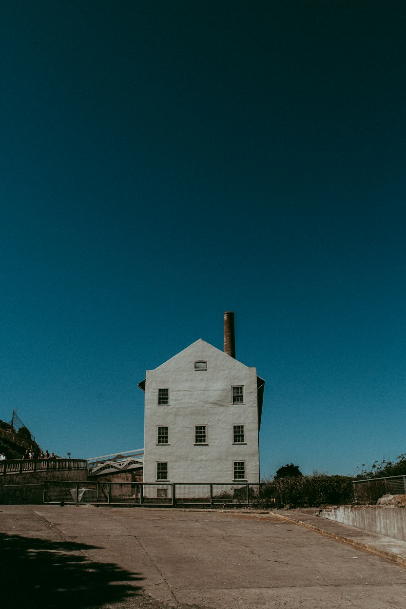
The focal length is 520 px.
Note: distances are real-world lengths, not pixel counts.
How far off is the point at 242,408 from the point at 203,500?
34.4ft

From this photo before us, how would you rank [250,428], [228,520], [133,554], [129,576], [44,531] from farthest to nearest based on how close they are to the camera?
[250,428] → [228,520] → [44,531] → [133,554] → [129,576]

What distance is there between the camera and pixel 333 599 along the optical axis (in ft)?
25.4

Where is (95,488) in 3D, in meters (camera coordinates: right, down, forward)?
(-5.25, 9.05, 25.72)

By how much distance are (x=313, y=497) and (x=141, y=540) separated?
12.6 metres

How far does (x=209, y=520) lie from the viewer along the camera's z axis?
18.3 metres

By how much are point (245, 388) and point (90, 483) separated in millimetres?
14467

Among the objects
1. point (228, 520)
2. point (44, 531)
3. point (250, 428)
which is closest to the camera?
point (44, 531)

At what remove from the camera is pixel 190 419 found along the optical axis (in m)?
36.4

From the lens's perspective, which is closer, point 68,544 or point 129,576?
point 129,576

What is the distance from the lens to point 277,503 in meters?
23.7

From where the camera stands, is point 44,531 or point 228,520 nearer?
point 44,531

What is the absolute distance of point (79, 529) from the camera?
13.5 m

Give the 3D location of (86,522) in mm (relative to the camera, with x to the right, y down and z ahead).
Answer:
(-3345, 6301, 15185)

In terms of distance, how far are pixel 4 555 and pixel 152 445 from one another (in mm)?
27324

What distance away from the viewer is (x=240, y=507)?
2453 centimetres

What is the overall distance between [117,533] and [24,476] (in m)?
24.1

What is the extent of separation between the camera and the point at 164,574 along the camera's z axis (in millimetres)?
8839

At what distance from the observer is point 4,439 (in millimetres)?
52928

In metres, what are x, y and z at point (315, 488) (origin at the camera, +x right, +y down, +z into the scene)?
(4.93, 8.10, 22.73)

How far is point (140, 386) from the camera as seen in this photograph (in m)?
38.7

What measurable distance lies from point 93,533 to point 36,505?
33.6 feet
